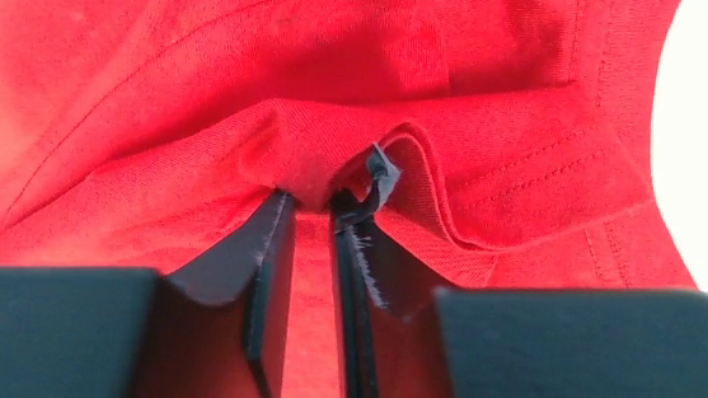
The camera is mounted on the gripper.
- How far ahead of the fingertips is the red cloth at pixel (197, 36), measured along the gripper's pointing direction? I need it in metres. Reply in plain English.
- Only counting the approach direction, the red cloth at pixel (197, 36) is forward of the fingertip plane by 0.032 m.
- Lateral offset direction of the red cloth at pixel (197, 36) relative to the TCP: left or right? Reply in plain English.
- To grasp the red cloth at pixel (197, 36), the jaws have to slide left.
